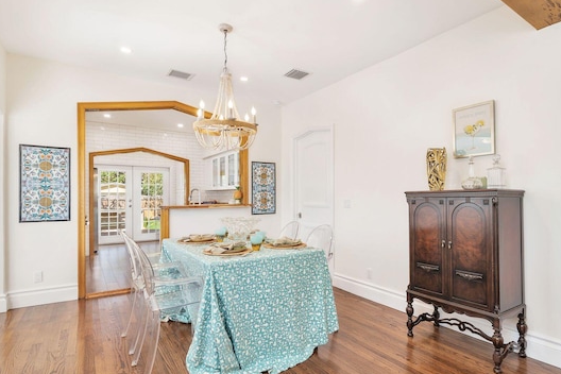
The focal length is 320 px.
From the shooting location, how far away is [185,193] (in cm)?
764

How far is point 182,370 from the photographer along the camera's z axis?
223 cm

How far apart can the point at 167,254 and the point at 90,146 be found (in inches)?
177

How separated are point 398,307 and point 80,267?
12.2 ft

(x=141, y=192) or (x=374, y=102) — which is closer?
(x=374, y=102)

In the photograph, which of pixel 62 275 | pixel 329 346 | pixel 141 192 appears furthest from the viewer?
pixel 141 192

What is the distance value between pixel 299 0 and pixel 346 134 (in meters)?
1.89

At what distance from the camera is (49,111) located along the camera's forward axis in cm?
389

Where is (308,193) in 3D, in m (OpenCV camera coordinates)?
(0.44, 0.11, 4.89)

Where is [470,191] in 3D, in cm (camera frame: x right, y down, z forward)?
(140, 4, 230)

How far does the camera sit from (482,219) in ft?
7.34

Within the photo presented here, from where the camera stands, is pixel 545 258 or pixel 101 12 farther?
pixel 101 12

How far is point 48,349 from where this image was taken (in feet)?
8.52

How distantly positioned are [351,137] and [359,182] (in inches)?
23.3

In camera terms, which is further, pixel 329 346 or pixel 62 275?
pixel 62 275

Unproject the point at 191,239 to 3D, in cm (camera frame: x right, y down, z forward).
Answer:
(-83, 50, 306)

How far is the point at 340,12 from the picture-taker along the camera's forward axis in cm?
271

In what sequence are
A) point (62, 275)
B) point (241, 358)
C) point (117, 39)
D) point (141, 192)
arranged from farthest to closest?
point (141, 192), point (62, 275), point (117, 39), point (241, 358)

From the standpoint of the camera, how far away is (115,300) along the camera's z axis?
3894 mm

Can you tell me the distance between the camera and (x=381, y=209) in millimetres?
3586

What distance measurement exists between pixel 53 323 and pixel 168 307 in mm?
1729

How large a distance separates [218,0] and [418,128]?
217cm

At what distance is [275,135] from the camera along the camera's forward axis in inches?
211
